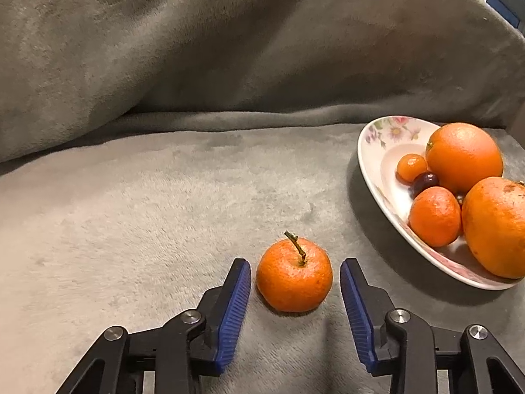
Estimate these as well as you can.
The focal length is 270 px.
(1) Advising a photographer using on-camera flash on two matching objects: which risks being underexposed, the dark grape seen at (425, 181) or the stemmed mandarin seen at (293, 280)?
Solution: The dark grape
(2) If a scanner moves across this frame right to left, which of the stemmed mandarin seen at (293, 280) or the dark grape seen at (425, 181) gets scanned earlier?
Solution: The dark grape
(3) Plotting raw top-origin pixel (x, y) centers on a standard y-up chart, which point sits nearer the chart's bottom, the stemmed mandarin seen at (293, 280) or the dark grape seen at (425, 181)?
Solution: The dark grape
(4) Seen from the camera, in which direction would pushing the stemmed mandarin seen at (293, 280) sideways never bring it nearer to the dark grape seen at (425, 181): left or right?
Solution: Left
